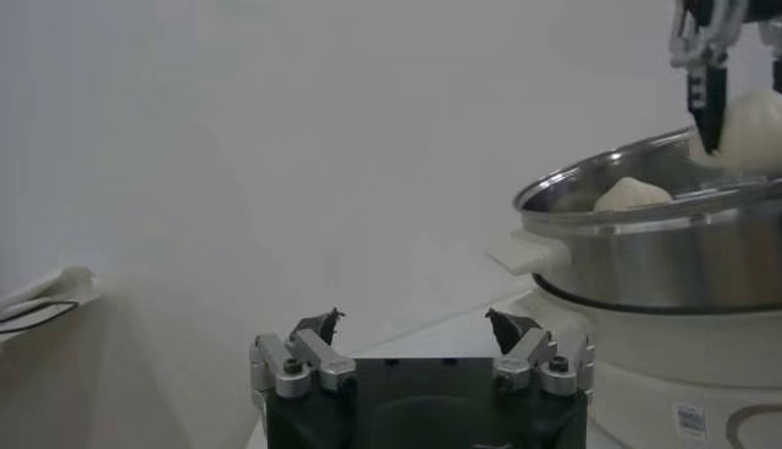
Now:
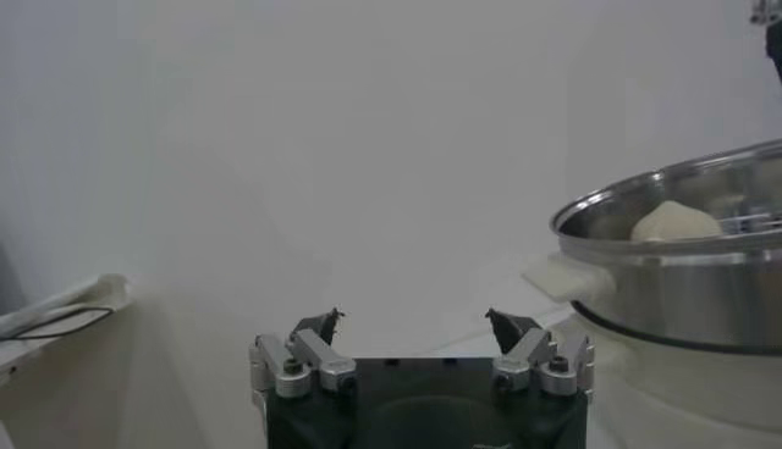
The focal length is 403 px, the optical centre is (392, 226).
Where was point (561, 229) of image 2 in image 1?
[524, 207]
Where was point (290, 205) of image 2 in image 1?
[260, 192]
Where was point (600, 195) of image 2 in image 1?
[562, 175]
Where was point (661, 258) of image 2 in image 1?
[615, 226]
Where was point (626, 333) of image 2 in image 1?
[584, 302]
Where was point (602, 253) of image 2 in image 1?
[561, 225]
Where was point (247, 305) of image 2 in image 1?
[219, 295]
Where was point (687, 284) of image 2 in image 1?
[637, 251]
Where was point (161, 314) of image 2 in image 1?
[131, 306]
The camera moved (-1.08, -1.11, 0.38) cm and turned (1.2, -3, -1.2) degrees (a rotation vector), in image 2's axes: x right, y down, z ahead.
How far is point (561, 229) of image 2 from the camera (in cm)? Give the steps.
In image 1: (524, 207)
Lens distortion: small
Without the rotation = (524, 207) rotated by (-1.2, 3, 1.2) degrees = (548, 218)
Disparity in x = 548 - 561 = -13 px
Pixels from centre = 548 - 392 = 156 px
Depth = (focal length * move right - pixels from centre * move ahead) / disparity = (403 * (-1.08) - 156 * 0.38) / (-13) = (-435.24 - 59.28) / (-13) = -494.52 / (-13) = 38.0 cm
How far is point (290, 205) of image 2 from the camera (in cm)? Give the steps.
In image 1: (260, 192)
Lens distortion: small
Without the rotation = (260, 192) rotated by (-1.2, 3, 1.2) degrees = (284, 198)
Disparity in y = 198 - 205 = -7 px, too small to triangulate
Estimated depth ~ 66.5 cm
